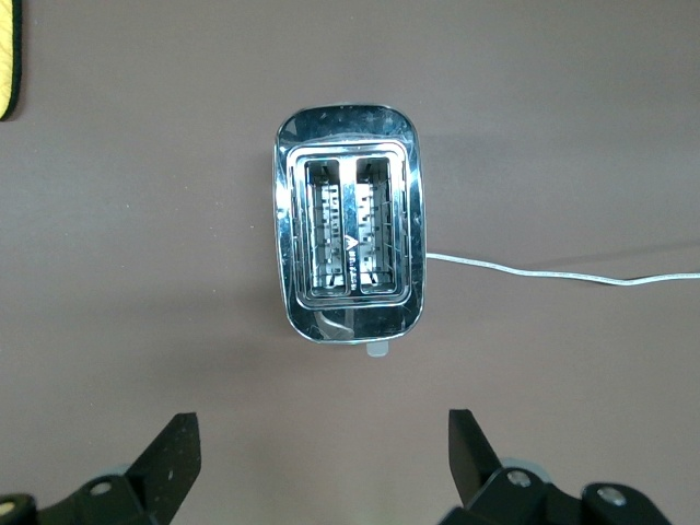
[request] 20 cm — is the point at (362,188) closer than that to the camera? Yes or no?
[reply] no
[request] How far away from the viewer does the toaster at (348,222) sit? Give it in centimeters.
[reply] The toaster at (348,222) sits about 43.3 cm away.
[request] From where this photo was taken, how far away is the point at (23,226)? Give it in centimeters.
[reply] Close to 60.4 cm.
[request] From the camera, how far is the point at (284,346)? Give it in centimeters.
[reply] Estimated at 62.9 cm.
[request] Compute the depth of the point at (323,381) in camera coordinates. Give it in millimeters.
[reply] Somewhere near 636 mm.
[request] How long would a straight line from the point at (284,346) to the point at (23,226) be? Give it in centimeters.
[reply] Roughly 41.3 cm.
